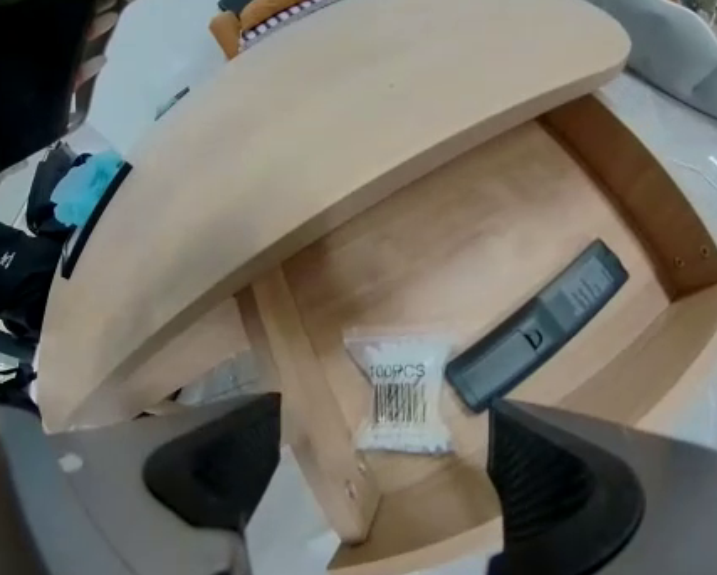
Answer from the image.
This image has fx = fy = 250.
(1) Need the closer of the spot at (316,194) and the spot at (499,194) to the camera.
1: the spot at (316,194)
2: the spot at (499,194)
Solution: 1: the spot at (316,194)
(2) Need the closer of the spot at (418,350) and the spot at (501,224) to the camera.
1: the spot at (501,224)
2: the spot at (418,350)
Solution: 2: the spot at (418,350)
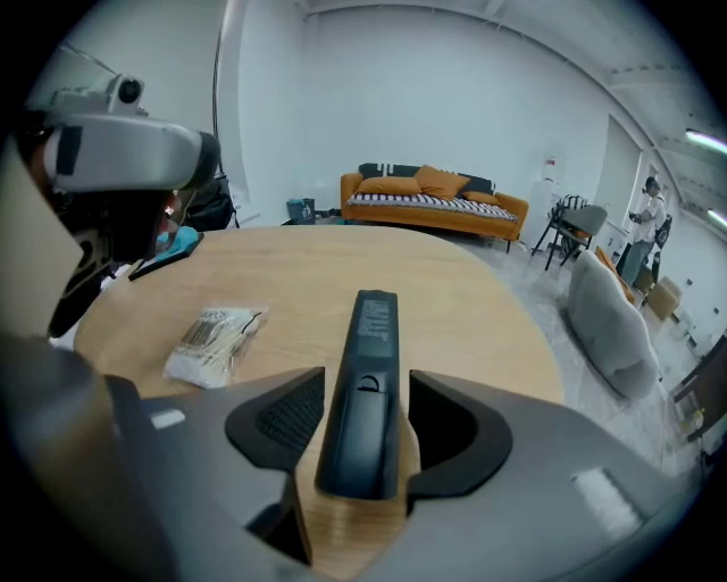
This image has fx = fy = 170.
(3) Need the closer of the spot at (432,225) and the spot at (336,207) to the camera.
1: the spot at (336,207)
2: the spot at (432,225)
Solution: 2: the spot at (432,225)
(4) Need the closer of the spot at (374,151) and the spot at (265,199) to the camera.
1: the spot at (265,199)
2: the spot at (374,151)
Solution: 1: the spot at (265,199)
